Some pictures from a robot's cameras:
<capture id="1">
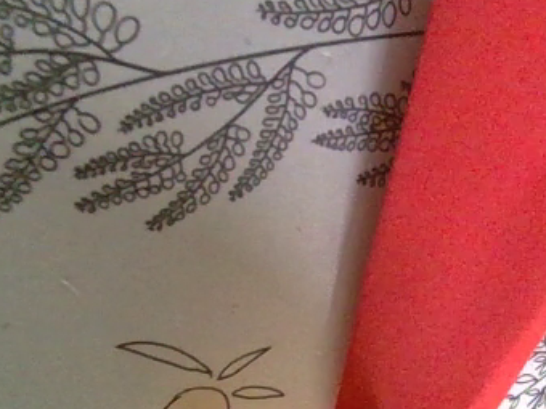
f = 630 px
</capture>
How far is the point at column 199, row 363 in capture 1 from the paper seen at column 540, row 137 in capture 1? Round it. My estimate is 0.05m.
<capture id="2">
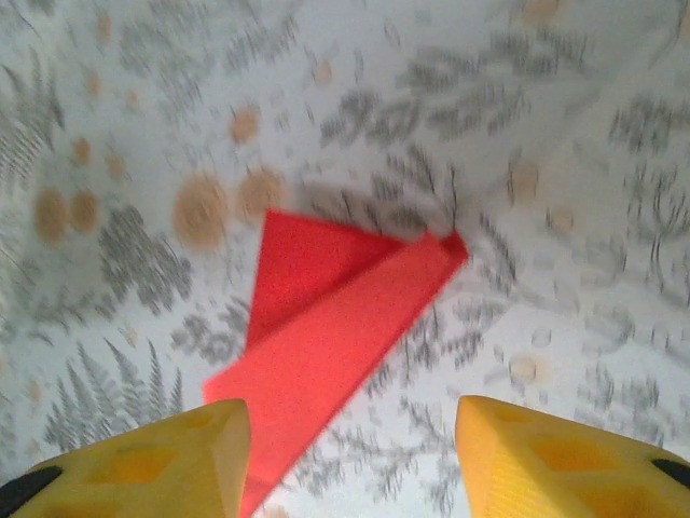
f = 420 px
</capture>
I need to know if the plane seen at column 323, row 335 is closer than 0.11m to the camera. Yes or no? No.
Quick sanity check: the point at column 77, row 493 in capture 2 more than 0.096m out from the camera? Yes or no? No.
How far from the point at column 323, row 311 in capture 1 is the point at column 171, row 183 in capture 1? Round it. 0.03m
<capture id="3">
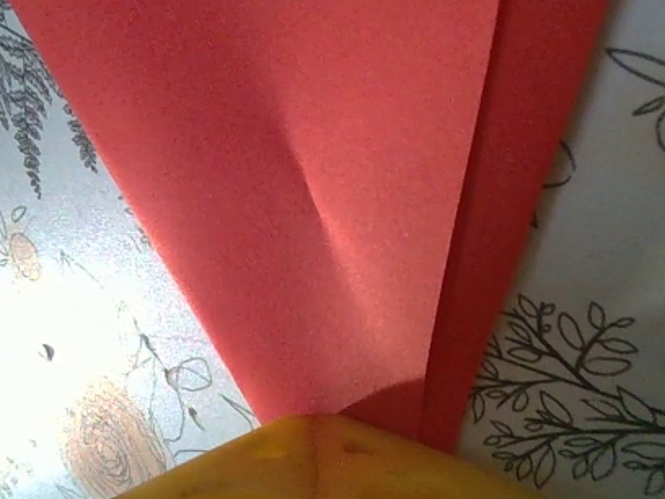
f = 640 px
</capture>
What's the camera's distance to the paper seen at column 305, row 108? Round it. About 0.07m from the camera.
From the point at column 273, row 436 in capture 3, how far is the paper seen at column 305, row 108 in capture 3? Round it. That's roughly 0.04m.
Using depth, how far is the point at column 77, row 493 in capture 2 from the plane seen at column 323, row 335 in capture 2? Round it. Roughly 0.11m in a straight line.
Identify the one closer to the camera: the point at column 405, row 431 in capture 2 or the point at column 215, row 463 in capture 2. That's the point at column 215, row 463 in capture 2.
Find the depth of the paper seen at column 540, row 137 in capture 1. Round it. Estimated at 0.08m.
